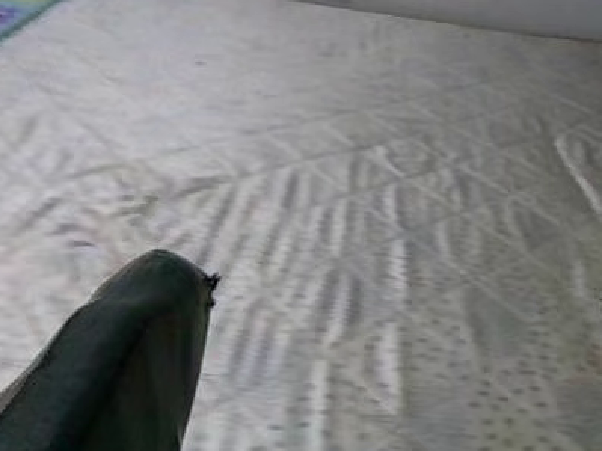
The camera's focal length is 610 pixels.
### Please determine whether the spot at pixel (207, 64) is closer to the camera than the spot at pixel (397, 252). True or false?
false

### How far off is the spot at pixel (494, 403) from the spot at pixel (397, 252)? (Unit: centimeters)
20.5 centimetres

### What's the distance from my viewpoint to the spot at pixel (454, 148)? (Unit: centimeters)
85.4 centimetres

